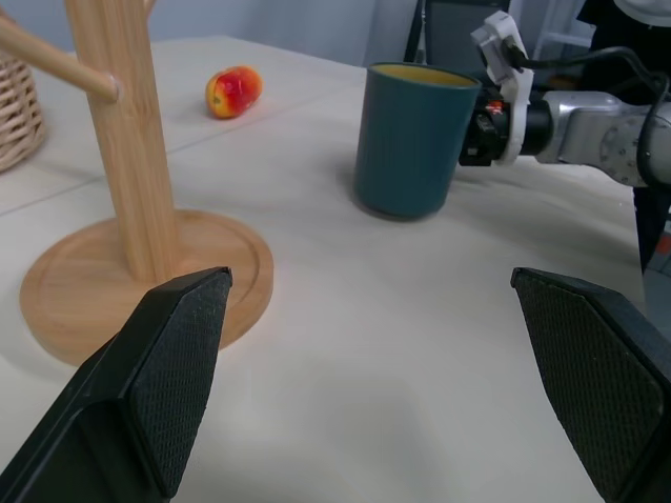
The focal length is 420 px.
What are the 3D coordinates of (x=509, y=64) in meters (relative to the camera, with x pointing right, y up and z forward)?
(0.140, 0.150, 0.331)

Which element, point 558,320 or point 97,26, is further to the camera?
point 97,26

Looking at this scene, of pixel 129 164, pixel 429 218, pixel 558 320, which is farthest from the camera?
pixel 429 218

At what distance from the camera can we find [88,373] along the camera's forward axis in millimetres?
61

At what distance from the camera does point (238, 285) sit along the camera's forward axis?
239 millimetres

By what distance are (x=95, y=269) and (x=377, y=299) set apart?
164 millimetres

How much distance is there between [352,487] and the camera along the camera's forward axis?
0.160 m

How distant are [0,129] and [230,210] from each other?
0.587 feet

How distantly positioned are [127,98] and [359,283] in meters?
0.162

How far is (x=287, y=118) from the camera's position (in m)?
0.498

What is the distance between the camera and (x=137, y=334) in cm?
6.7

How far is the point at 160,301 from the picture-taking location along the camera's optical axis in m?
0.075

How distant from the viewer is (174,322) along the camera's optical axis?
0.071 m

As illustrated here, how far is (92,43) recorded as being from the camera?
0.170 metres

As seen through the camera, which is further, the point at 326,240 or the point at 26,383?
the point at 326,240

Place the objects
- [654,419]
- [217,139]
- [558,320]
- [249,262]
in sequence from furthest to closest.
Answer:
1. [217,139]
2. [249,262]
3. [558,320]
4. [654,419]

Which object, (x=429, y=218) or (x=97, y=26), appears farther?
(x=429, y=218)

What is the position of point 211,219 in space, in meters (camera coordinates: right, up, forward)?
(-0.086, 0.022, 0.290)

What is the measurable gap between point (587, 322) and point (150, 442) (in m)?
0.076

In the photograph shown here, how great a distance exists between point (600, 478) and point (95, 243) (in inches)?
10.53

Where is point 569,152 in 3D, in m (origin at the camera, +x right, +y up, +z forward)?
(0.202, 0.086, 0.355)

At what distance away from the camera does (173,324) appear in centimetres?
7.0
